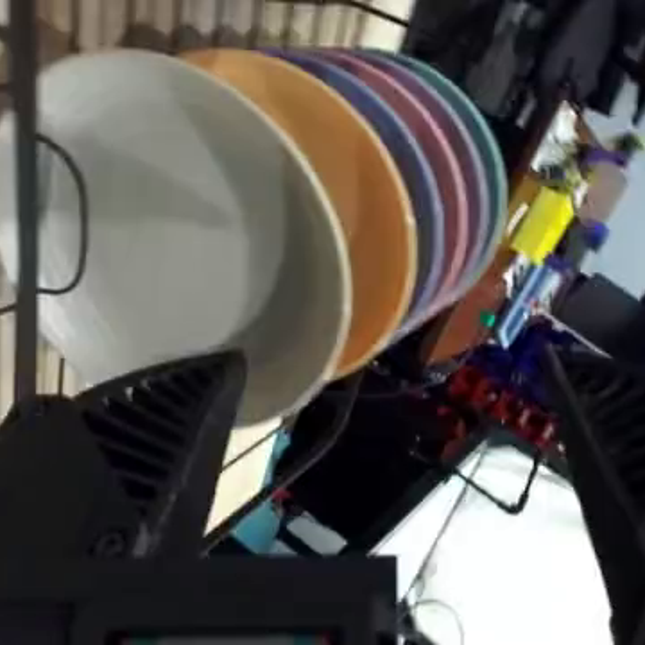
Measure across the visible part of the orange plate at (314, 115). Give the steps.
Physical span ≈ 13.9 cm
Edge pixels: (261, 54), (394, 328)
Span in the image = √((394 - 261)² + (328 - 54)²) = 305 px
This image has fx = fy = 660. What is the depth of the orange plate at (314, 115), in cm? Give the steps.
Distance from the camera = focal length × physical span / span in the image = 660 × 13.9 / 305 = 30.1 cm
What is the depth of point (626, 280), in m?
3.736
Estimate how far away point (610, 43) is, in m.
2.372
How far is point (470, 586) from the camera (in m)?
2.999
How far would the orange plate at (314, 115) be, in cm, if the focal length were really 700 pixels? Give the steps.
Distance from the camera = focal length × physical span / span in the image = 700 × 13.9 / 305 = 31.9 cm
